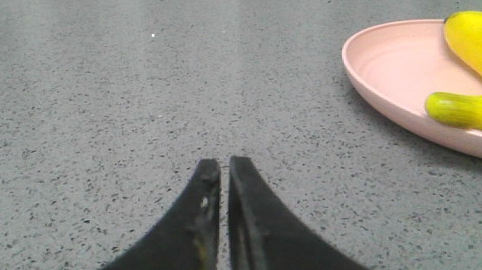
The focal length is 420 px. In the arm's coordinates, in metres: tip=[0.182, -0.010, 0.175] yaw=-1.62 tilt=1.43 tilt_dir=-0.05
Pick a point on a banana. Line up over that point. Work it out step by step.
Banana: pixel (469, 31)
Spot straight below the gripper: below the picture
Gap right in the picture ≈ 0.192 m
Gap up in the picture ≈ 0.221 m
Picture right, in the arm's axes = (cos(yaw), sin(yaw)) = (cos(-1.62), sin(-1.62)) = (-0.049, -0.999)
Picture up, in the arm's axes = (-sin(yaw), cos(yaw)) = (0.999, -0.049)
Move = gap right · picture right + gap up · picture up = 0.192 · (-0.049, -0.999) + 0.221 · (0.999, -0.049) = (0.211, -0.203) m
Goal = tip + move = (0.182, -0.010) + (0.211, -0.203) = (0.393, -0.213) m
Distance to move = √(0.211² + (-0.203)²) = 0.293 m
Already lined up (within 0.02 m)? 0.293 ≥ 0.02, so no
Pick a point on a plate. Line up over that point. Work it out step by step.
Plate: pixel (398, 62)
Spot straight below the gripper: below the picture
Gap right in the picture ≈ 0.152 m
Gap up in the picture ≈ 0.234 m
Picture right, in the arm's axes = (cos(yaw), sin(yaw)) = (cos(-1.62), sin(-1.62)) = (-0.049, -0.999)
Picture up, in the arm's axes = (-sin(yaw), cos(yaw)) = (0.999, -0.049)
Move = gap right · picture right + gap up · picture up = 0.152 · (-0.049, -0.999) + 0.234 · (0.999, -0.049) = (0.226, -0.163) m
Goal = tip + move = (0.182, -0.010) + (0.226, -0.163) = (0.408, -0.173) m
Distance to move = √(0.226² + (-0.163)²) = 0.279 m
Already lined up (within 0.02 m)? 0.279 ≥ 0.02, so no
